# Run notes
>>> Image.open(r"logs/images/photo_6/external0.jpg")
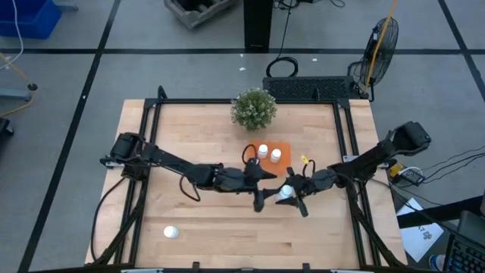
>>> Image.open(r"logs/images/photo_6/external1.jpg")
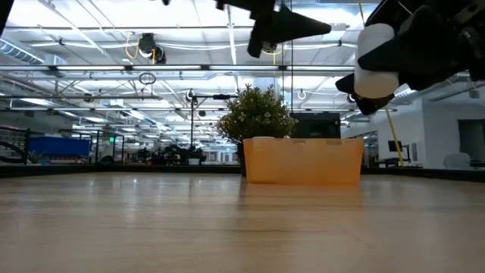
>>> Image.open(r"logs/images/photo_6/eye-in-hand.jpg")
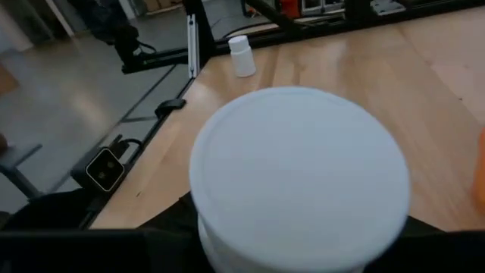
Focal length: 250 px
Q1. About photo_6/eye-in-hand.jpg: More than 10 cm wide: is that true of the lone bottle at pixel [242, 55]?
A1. no

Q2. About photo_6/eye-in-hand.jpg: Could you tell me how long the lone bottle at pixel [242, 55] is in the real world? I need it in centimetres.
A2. about 7.5 cm

